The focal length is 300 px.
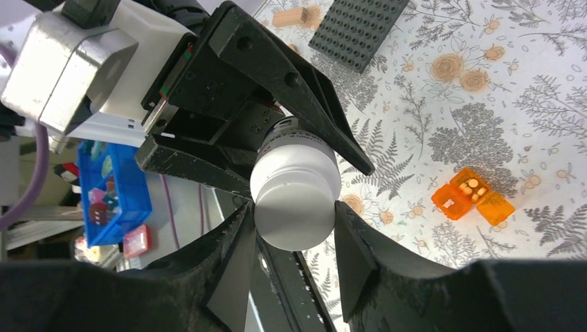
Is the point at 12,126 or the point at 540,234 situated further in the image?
the point at 12,126

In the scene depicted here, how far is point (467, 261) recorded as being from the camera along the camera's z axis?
1.185 feet

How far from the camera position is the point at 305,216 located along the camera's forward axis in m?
0.141

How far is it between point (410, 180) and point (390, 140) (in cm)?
6.6

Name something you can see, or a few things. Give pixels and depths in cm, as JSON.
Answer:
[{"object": "orange box", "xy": [446, 202], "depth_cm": 36.5}]

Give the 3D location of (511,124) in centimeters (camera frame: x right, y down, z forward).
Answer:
(25.7, -5.3, 35.4)

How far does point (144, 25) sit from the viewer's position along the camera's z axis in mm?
136

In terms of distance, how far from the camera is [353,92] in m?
0.485

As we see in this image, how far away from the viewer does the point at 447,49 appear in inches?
16.09

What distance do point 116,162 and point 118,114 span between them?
27.86 inches

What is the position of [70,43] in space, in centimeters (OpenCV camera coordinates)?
(-7.9, -4.4, 10.3)

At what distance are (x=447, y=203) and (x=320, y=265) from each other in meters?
0.215

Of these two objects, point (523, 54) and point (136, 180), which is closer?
point (523, 54)

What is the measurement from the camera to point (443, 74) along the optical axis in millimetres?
407

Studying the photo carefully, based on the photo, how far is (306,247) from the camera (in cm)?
14.9

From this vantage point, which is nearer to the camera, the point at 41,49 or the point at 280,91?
the point at 41,49

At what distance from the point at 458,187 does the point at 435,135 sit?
79 millimetres

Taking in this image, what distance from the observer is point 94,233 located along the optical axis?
0.804m
